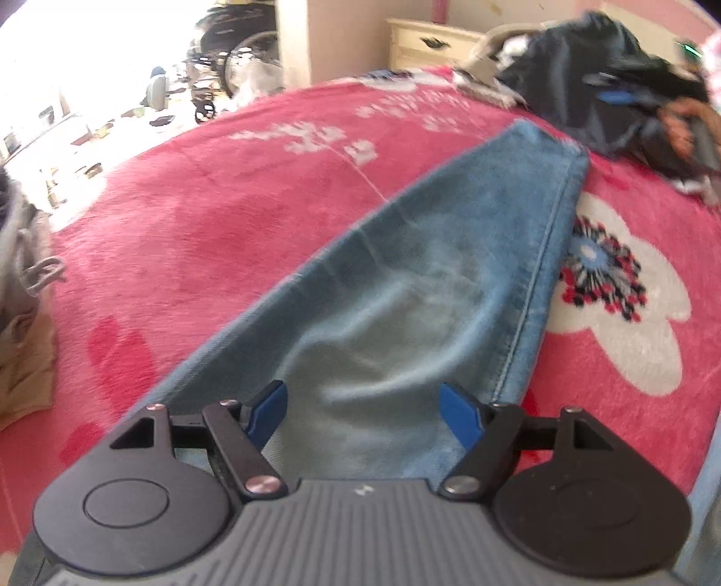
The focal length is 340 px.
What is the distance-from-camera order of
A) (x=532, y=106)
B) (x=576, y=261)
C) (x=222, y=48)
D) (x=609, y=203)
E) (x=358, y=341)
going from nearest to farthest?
(x=358, y=341) < (x=576, y=261) < (x=609, y=203) < (x=532, y=106) < (x=222, y=48)

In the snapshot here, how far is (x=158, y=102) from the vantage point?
135.2cm

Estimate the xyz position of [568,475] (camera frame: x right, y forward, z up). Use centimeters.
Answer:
(4.4, 5.7, -3.6)

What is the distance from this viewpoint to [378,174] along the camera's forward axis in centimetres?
29.4

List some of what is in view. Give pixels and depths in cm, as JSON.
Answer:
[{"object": "jeans", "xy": [419, 289], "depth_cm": 20.7}, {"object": "wheelchair", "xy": [244, 59], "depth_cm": 130.7}, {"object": "pink blanket", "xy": [216, 212], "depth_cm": 25.8}, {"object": "dark garment", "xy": [581, 86], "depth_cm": 41.2}]

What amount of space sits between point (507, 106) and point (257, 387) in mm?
554

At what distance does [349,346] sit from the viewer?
0.178 m

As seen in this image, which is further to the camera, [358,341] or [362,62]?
[362,62]

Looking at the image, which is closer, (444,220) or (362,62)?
(444,220)

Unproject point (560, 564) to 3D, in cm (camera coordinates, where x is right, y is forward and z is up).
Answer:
(3.1, 3.5, -4.0)

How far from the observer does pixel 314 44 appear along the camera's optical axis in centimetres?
111.1

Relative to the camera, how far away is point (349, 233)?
221 millimetres

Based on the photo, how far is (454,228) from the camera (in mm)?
242

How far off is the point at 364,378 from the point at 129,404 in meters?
0.141

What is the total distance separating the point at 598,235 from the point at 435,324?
0.683ft

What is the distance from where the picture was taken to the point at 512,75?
17.87 inches

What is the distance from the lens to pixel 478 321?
0.620 feet

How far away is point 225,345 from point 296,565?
144mm
